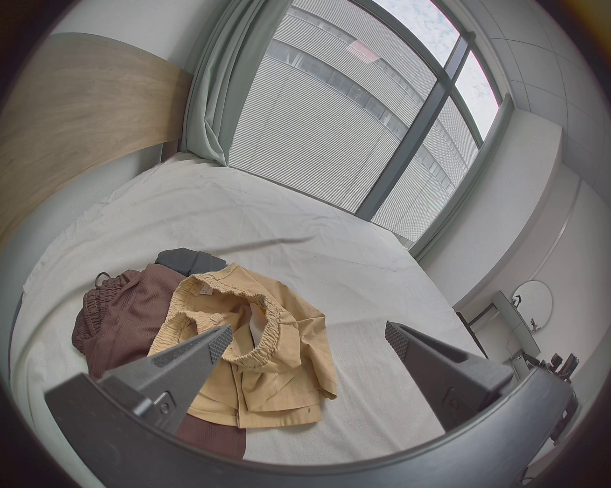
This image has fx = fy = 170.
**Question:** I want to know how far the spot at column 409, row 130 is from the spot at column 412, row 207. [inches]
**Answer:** ~31.0 inches.

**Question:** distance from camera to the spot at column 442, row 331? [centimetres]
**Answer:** ~59.1 centimetres.

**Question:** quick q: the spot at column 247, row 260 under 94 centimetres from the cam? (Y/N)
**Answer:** Y.

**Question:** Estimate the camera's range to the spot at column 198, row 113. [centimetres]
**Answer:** ~63.1 centimetres.

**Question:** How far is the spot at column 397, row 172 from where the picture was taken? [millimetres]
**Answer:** ~1259 millimetres.

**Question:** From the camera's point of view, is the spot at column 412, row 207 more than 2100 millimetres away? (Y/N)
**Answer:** N.

